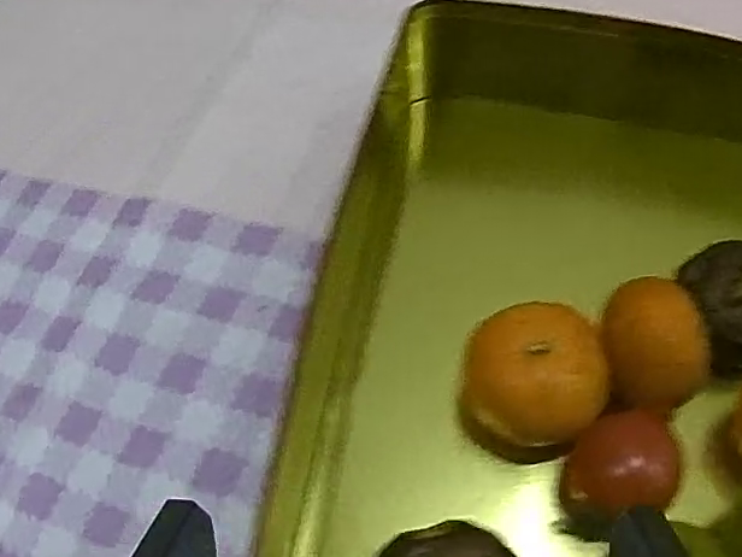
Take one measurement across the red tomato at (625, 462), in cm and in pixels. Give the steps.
Actual span ≈ 3.2 cm
Edge pixels: (561, 477), (680, 451)
Apparent span = sqrt((680 - 561)^2 + (477 - 451)^2) = 122 px
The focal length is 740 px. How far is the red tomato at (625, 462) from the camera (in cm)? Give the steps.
Distance = focal length * actual span / apparent span = 740 * 3.2 / 122 = 19.4 cm
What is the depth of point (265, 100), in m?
0.281
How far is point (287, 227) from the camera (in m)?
0.248
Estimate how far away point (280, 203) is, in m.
0.253
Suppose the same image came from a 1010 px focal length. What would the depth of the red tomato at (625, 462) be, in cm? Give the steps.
Distance = focal length * actual span / apparent span = 1010 * 3.2 / 122 = 26.5 cm
